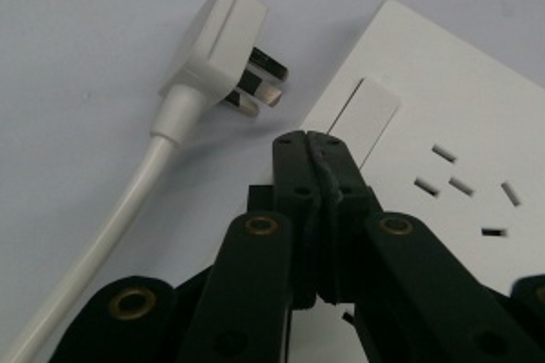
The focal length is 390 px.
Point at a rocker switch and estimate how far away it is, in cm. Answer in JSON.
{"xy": [367, 113], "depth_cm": 12.0}
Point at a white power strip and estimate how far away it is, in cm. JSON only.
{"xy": [473, 118], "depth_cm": 12.4}
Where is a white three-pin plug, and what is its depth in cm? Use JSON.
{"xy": [227, 42], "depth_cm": 11.4}
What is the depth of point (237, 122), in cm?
14.2
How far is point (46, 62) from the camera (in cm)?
14.1
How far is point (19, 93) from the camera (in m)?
0.137
